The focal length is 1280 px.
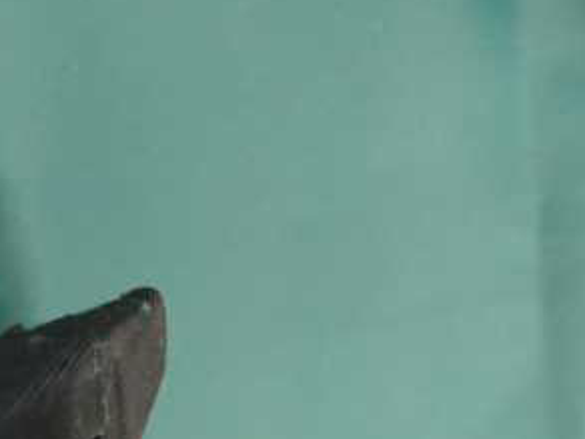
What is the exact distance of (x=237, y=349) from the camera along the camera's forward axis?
43.8cm

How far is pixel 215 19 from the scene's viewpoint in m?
0.399

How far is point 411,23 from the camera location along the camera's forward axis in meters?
0.409

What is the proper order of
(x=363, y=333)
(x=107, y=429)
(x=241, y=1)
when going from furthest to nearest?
(x=363, y=333) → (x=241, y=1) → (x=107, y=429)

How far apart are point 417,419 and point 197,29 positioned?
16.2cm

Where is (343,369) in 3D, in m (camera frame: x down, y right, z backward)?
(0.053, 0.018, -0.447)

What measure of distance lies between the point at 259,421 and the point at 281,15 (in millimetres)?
143

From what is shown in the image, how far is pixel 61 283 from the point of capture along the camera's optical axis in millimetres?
420

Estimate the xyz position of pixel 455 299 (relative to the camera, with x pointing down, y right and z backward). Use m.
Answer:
(0.028, 0.057, -0.444)

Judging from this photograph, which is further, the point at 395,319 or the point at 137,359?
the point at 395,319

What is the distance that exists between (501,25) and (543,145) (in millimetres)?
45

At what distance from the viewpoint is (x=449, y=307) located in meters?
0.445

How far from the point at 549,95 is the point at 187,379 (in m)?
0.156

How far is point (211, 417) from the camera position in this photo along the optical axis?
0.446 meters

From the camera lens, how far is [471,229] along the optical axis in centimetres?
43.6

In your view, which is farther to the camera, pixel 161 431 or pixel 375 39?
pixel 161 431

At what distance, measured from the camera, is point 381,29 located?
40.8cm

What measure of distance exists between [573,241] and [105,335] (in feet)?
1.068

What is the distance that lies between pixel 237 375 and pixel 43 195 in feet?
0.300

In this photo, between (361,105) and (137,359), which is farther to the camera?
(361,105)

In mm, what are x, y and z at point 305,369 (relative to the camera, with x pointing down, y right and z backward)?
(52, 5, -445)

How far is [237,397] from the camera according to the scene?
1.458 feet

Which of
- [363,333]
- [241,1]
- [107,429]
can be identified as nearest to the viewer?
[107,429]
